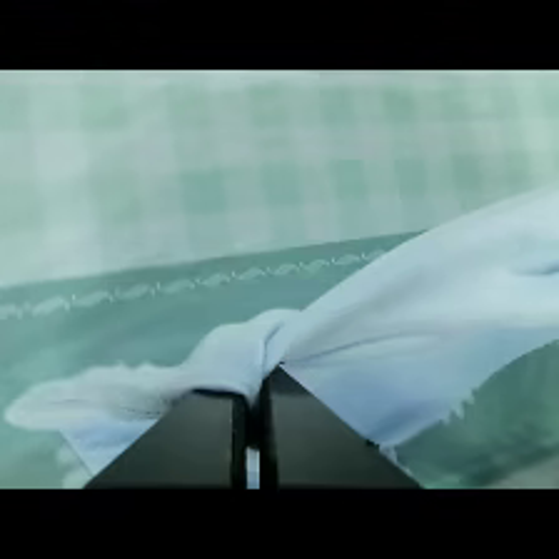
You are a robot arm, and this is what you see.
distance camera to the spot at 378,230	59 cm
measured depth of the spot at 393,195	61 cm
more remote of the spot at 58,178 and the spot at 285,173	the spot at 285,173
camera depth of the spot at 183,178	52 cm
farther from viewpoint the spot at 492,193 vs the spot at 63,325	the spot at 492,193
